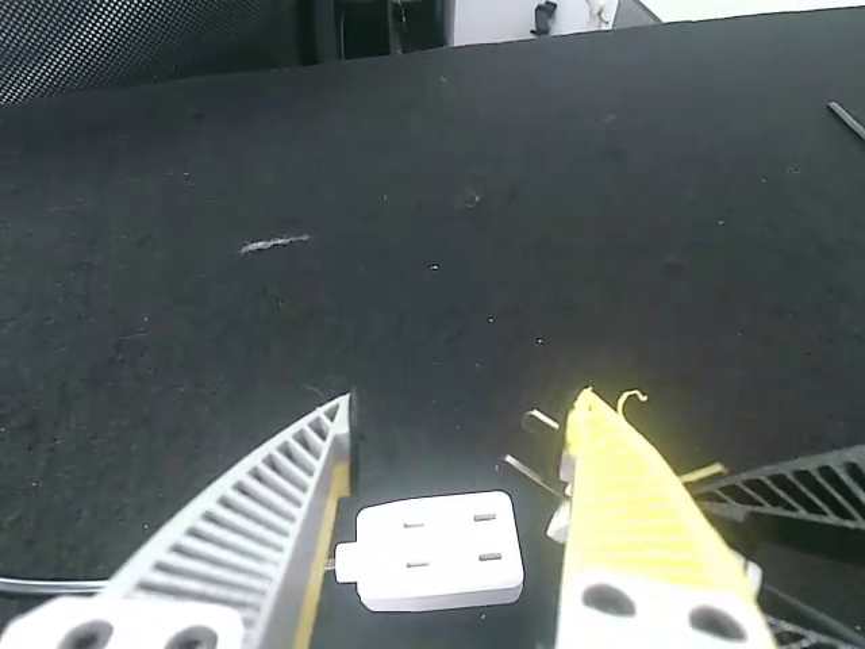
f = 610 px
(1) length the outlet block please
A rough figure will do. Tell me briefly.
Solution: About 2 inches, I think.
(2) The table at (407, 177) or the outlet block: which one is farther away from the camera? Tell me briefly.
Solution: My answer is the table.
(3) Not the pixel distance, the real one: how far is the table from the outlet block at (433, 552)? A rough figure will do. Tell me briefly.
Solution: Looks like 9 inches.
